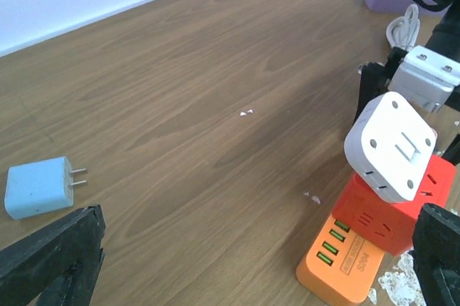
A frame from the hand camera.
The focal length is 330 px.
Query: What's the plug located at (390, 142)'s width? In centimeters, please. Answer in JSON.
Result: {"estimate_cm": 5.7}
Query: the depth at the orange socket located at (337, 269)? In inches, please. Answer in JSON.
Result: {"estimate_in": 9.4}
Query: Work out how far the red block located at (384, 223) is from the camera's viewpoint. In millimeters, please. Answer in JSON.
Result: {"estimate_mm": 228}
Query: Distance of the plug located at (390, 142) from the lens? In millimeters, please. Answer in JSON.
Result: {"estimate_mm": 208}
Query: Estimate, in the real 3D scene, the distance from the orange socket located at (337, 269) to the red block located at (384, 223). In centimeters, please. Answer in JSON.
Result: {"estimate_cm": 4.9}
